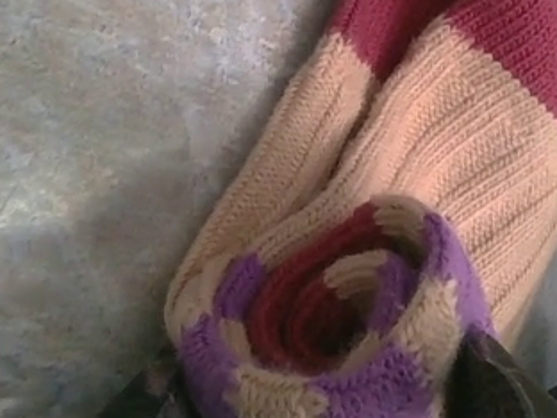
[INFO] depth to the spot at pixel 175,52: 0.092 m
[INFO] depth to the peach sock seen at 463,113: 0.113 m
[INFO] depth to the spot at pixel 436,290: 0.087 m
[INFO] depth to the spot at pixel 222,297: 0.090 m
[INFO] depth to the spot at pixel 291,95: 0.106 m
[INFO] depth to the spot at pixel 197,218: 0.099 m
